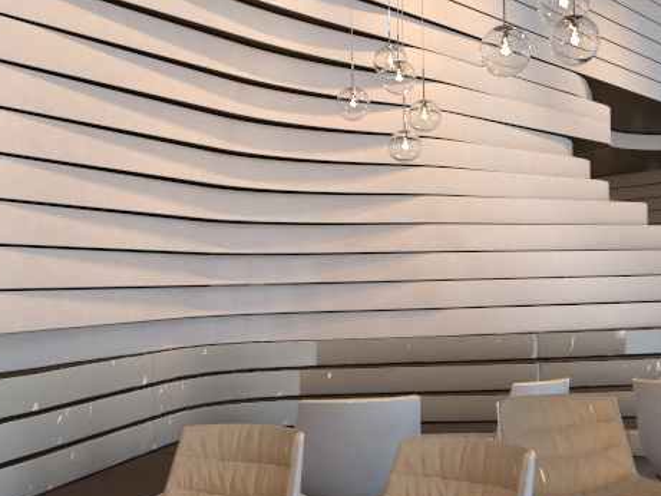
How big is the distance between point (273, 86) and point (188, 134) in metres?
0.82

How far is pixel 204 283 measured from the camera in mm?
7160

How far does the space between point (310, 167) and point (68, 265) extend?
2.28 meters

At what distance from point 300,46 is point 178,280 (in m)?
1.44

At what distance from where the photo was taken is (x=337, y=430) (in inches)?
210

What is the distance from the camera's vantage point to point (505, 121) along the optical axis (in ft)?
29.2

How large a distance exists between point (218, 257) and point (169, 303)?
0.56 m

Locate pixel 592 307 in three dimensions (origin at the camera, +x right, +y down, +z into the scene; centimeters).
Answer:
(173, 40, 838)

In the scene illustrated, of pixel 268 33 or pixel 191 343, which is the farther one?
pixel 191 343

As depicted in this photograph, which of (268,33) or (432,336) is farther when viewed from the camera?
(432,336)

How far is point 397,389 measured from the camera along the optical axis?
25.8 feet

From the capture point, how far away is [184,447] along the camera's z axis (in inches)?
175

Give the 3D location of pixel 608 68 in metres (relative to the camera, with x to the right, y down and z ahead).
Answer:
(2.33, -1.50, 10.79)

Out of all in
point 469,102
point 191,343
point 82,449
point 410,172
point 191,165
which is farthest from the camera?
point 469,102

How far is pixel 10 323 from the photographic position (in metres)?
5.11

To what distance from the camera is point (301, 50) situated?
7.01m

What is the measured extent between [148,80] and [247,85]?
0.98 metres

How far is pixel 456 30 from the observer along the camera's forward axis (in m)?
8.40

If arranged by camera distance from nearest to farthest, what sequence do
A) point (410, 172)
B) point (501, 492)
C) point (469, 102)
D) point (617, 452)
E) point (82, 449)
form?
point (501, 492) < point (617, 452) < point (82, 449) < point (410, 172) < point (469, 102)

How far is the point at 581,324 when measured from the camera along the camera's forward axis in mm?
8339

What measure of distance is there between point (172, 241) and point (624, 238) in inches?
146

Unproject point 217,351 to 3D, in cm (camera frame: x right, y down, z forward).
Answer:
(-68, 62, 751)

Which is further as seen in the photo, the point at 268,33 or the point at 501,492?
the point at 268,33
